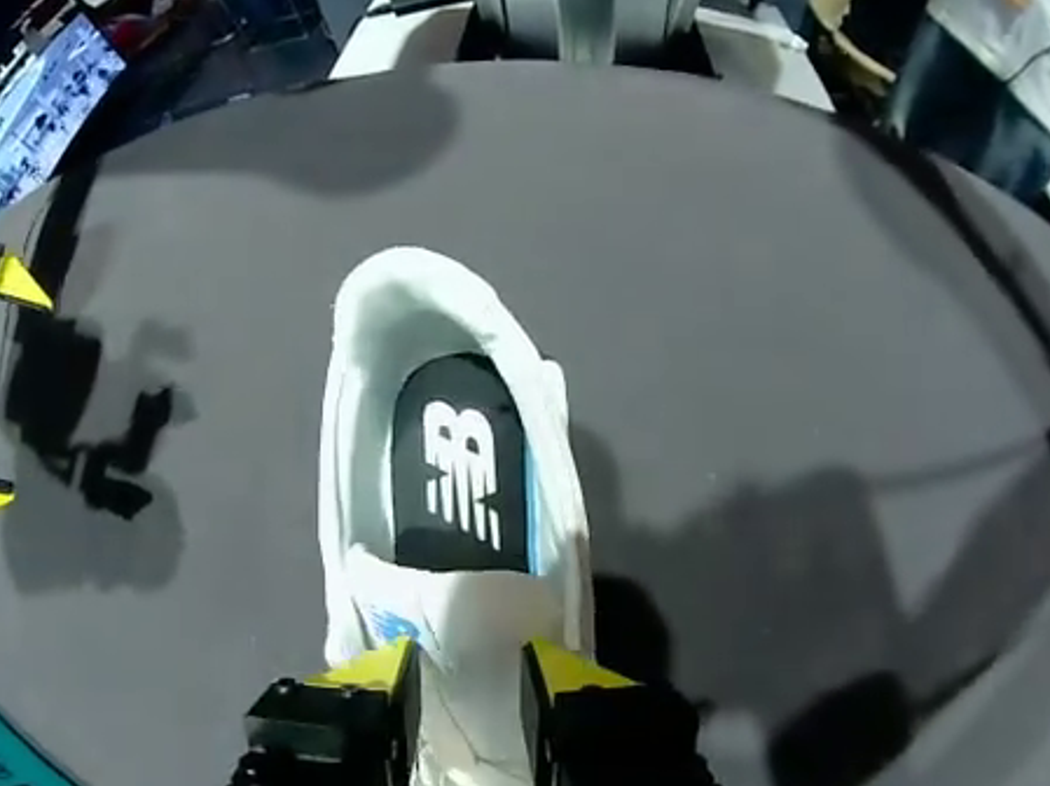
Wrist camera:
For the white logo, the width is 2.4 cm.
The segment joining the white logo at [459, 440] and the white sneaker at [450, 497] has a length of 2.3 cm.
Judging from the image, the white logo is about 4.8 cm long.
